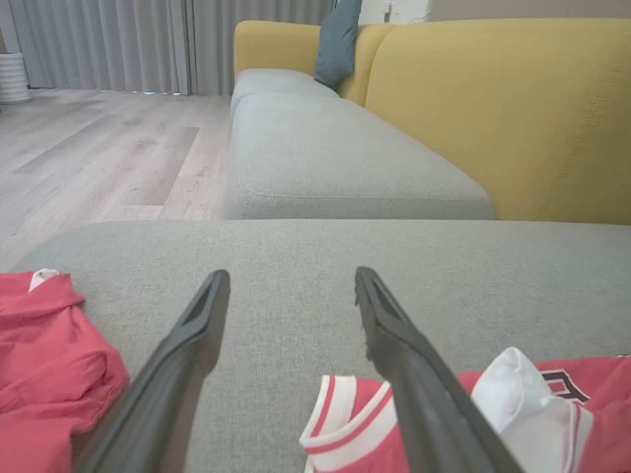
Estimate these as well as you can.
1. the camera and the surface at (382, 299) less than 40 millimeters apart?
No
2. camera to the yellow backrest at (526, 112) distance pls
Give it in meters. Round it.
0.69 meters
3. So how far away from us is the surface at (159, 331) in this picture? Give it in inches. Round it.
10 inches
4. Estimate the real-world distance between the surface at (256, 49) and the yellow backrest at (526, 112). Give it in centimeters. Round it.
237 centimeters
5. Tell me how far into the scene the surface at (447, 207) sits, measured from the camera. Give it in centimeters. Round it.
67 centimeters
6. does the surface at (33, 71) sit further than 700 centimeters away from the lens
No
